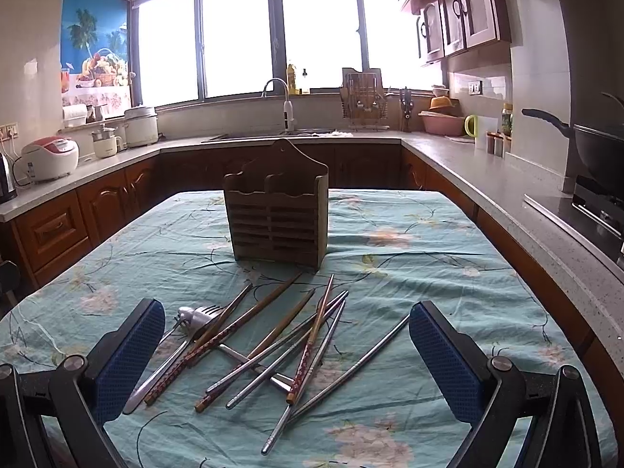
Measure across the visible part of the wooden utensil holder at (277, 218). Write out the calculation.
Real size ≈ 17.6 cm
Edge pixels: (274, 262), (276, 140)
Size in pixels = sqrt((276 - 274)^2 + (262 - 140)^2) = 122 px
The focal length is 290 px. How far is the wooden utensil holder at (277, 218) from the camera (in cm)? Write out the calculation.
Distance from the camera = focal length * real size / size in pixels = 290 * 17.6 / 122 = 41.8 cm
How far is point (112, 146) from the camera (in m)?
1.52
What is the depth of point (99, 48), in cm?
158.2
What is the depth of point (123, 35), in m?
1.79
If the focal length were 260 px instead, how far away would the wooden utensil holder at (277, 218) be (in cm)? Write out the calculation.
Distance from the camera = focal length * real size / size in pixels = 260 * 17.6 / 122 = 37.5 cm
